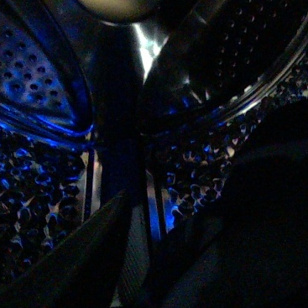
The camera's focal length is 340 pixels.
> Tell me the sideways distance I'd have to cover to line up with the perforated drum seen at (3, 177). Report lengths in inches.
Left: 9.1 inches
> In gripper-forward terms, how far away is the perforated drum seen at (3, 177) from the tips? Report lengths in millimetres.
218 millimetres
